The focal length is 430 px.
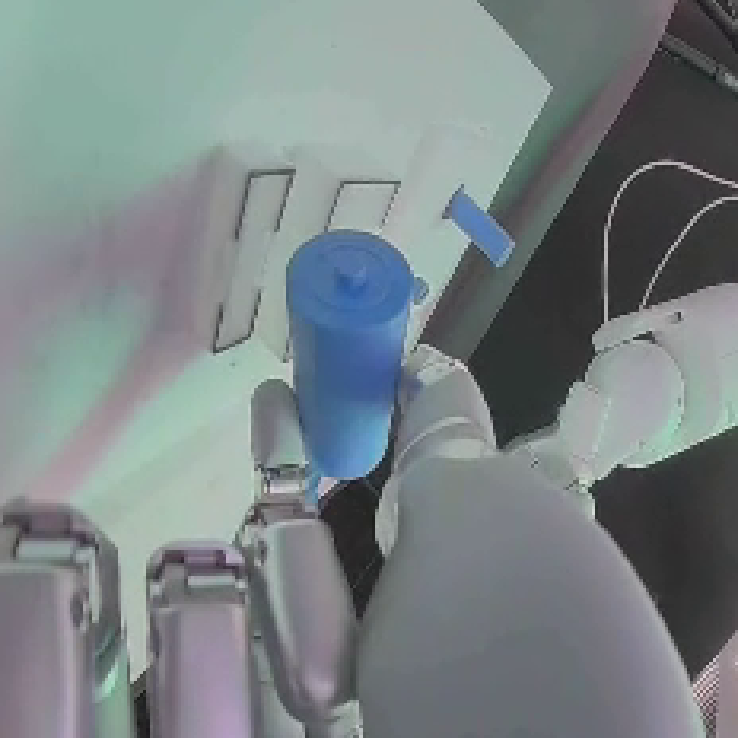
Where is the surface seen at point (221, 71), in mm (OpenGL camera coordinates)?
(-38, 64, -104)

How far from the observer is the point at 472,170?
0.903ft

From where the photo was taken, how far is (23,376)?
0.10 metres

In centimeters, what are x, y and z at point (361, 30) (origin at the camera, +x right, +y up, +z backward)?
(-0.3, 9.2, -13.3)

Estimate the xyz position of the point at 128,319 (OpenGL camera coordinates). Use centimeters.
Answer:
(-7.3, 1.5, -12.3)

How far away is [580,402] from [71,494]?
36.1 centimetres

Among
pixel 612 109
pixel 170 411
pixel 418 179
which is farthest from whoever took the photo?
pixel 612 109

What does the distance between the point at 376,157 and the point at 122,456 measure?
0.14 m

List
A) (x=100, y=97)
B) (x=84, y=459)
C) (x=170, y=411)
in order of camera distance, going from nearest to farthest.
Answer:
(x=100, y=97)
(x=84, y=459)
(x=170, y=411)

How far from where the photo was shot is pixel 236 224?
12.5cm

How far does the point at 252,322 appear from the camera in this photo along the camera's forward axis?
0.522 ft

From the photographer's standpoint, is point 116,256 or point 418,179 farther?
point 418,179

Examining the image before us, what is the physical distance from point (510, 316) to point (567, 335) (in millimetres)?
101

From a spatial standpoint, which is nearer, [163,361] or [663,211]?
[163,361]

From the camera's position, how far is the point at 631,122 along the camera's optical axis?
60.0cm

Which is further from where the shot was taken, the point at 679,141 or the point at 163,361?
the point at 679,141

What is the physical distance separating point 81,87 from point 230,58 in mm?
40

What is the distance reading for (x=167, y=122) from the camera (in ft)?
0.33

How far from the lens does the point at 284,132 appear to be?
13.4 cm

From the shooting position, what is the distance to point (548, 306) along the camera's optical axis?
700 mm

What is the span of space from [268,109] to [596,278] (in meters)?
0.67

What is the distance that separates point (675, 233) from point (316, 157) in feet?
2.24

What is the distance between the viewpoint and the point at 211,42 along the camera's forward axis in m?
0.10
